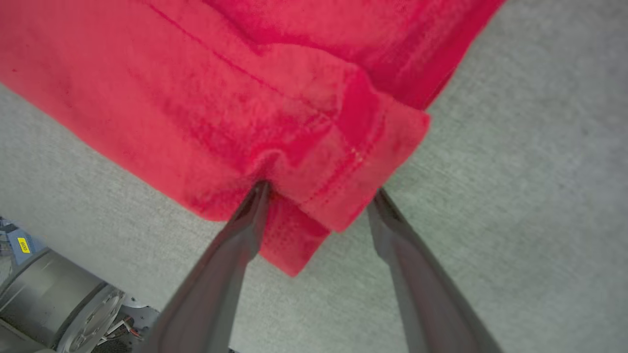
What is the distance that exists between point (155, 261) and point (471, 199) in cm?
15.9

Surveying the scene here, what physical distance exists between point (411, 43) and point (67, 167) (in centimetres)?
16.1

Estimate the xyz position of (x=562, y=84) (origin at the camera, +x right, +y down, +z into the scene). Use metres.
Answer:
(0.088, -0.030, 0.080)

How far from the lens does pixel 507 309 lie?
111mm

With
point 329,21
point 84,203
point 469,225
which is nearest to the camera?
point 329,21

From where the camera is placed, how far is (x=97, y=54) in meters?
0.09

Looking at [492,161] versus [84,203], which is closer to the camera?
[492,161]

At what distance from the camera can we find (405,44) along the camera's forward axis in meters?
0.08

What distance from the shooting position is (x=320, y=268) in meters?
0.12

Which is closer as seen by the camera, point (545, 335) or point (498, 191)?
point (498, 191)

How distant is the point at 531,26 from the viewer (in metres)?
0.08

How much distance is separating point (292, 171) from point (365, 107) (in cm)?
3.4

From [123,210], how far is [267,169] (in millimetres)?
83

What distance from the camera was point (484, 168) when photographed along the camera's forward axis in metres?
0.09

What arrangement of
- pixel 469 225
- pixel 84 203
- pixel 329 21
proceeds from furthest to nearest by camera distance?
pixel 84 203 > pixel 469 225 > pixel 329 21

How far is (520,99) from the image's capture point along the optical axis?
0.08 m

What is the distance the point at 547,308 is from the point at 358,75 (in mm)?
141

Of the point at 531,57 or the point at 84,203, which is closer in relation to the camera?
the point at 531,57

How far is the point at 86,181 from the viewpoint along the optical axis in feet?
0.38

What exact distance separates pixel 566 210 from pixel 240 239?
0.419 ft

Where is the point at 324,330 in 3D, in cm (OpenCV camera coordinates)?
(0.7, 8.8, 13.1)

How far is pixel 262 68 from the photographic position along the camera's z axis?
0.08 metres

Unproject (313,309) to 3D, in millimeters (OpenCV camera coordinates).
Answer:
(1, 73, 126)
